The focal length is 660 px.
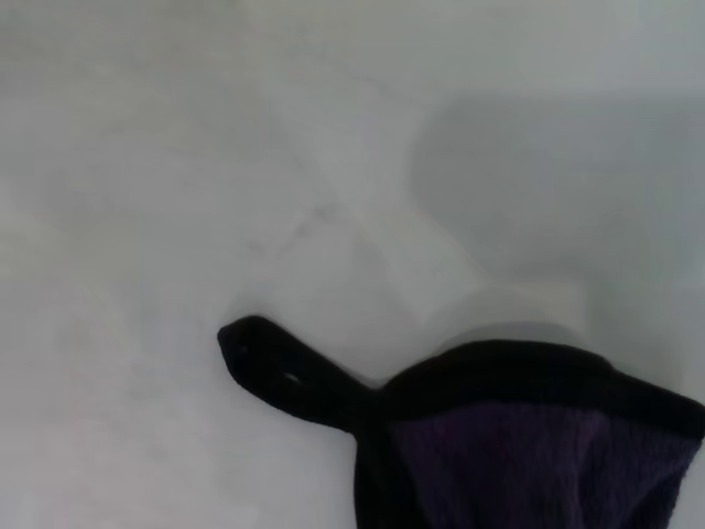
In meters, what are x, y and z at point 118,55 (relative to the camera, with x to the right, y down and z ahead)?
(-0.069, -0.060, 0.193)

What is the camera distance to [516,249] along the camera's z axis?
0.679 ft

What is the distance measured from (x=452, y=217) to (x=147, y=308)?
3.82 inches

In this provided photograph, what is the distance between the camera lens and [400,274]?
205 mm

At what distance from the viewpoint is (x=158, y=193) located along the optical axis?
0.20 m

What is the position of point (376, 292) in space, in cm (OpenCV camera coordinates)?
(0.5, 0.8, 20.5)

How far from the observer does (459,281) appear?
0.679ft

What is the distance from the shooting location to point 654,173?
0.21 metres

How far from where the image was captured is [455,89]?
201 millimetres

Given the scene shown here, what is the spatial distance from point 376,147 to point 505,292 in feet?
0.20

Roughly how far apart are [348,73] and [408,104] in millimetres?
20

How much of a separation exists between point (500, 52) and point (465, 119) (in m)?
0.02

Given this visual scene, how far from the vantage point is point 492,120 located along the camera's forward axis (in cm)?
20.2

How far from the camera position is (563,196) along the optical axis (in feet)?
0.68

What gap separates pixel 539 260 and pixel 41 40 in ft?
0.53

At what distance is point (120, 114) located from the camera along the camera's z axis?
0.643 ft

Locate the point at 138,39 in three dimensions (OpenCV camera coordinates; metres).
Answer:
(-0.064, -0.065, 0.193)

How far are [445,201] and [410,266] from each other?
2.3 centimetres
